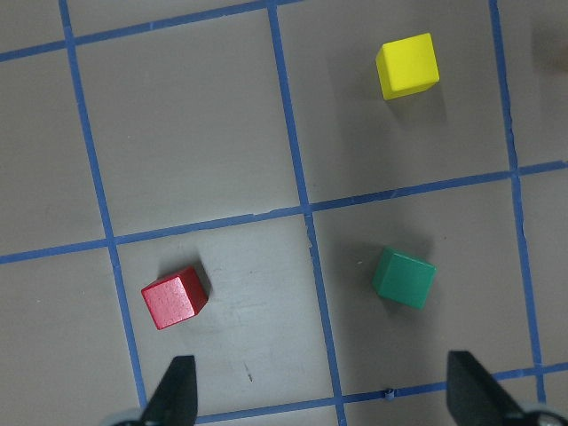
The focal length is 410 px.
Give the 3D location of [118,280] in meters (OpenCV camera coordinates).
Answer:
(-0.205, 0.081, 0.502)

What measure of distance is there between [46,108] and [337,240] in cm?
37.9

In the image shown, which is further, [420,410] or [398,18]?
[420,410]

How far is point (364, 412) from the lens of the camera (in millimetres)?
502

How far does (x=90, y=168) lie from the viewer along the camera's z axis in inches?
19.34

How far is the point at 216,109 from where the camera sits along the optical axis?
1.571 feet

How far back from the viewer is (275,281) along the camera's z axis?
493mm

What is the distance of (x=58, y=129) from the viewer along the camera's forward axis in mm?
489

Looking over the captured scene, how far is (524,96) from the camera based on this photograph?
1.517 ft

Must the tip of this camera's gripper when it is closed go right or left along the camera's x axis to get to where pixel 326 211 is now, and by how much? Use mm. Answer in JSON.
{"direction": "right", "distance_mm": 34}

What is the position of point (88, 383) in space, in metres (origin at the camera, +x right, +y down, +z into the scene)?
(-0.248, 0.212, 0.515)

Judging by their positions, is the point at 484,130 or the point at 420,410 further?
the point at 420,410

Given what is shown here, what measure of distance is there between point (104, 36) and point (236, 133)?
19.0 cm

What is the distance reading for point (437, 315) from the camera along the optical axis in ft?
1.600

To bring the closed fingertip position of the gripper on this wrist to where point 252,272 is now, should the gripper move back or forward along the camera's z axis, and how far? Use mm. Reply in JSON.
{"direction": "forward", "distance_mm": 333}

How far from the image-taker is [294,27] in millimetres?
468

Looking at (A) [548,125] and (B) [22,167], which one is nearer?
(A) [548,125]

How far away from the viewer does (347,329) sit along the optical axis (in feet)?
1.621

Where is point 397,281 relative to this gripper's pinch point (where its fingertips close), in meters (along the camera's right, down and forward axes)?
(0.104, 0.013, 0.274)

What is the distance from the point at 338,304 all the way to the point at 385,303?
0.056m

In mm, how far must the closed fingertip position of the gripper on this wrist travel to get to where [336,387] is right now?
376

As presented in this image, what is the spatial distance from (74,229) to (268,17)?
13.37 inches

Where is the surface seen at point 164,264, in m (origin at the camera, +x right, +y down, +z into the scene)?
(-0.147, 0.061, 0.498)

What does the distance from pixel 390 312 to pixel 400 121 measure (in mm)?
225

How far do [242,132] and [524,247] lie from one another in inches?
13.92
